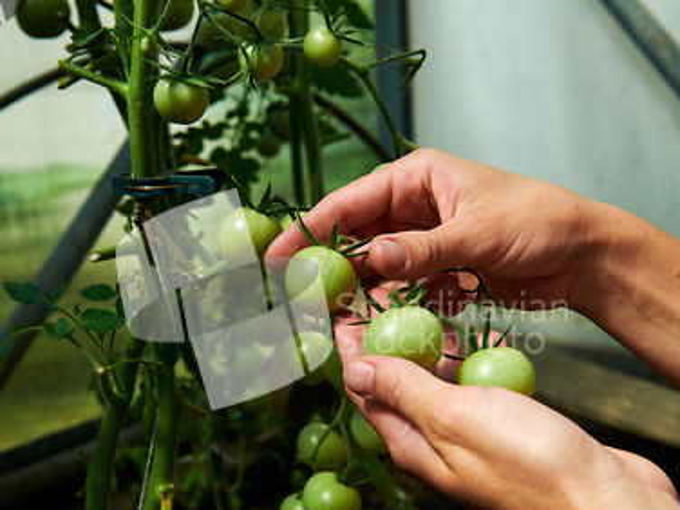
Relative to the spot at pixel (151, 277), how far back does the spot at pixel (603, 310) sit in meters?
0.128 m farther.
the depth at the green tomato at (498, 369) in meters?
Estimated at 0.608 m.
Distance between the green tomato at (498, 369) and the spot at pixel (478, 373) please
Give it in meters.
I get 0.012 m.
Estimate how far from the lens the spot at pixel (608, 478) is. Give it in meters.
0.583 m.
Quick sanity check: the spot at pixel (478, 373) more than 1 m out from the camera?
no
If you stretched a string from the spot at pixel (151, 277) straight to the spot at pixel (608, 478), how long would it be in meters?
Estimated: 0.278 m.
